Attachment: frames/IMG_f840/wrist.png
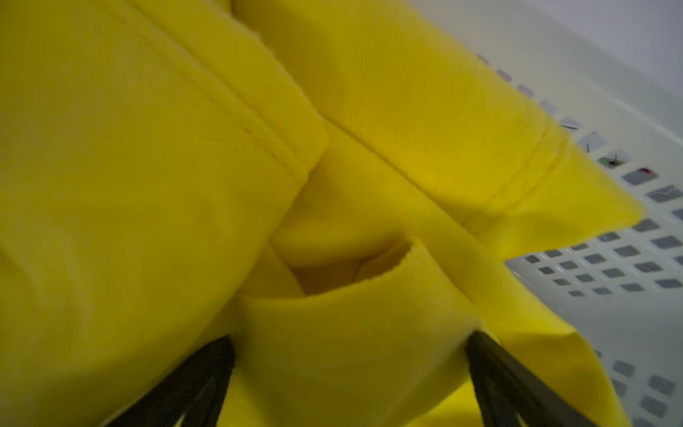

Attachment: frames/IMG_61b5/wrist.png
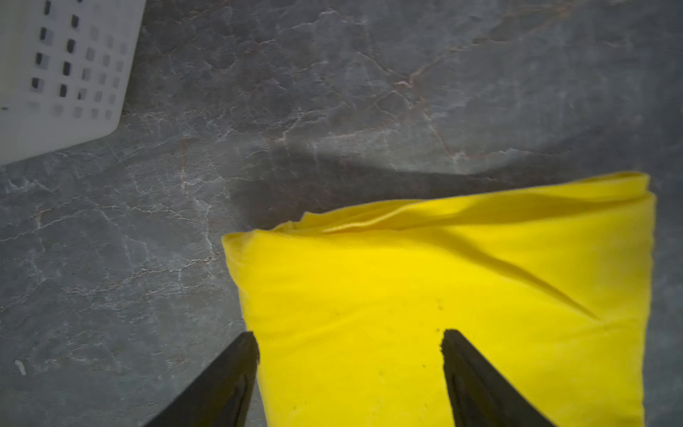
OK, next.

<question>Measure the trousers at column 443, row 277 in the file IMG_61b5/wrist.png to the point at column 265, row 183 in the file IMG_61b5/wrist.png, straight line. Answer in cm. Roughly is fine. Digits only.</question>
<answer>15</answer>
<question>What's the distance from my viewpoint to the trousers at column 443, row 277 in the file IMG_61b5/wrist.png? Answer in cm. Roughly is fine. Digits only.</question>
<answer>18</answer>
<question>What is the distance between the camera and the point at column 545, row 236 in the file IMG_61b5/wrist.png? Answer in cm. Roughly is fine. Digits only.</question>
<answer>17</answer>
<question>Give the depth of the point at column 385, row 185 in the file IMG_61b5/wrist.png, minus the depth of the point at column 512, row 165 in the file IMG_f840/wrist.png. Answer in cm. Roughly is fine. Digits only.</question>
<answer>12</answer>
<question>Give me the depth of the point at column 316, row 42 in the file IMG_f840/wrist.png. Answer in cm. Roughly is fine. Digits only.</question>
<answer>7</answer>
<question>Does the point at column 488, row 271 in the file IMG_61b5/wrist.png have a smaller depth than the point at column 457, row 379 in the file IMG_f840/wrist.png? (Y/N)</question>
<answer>N</answer>
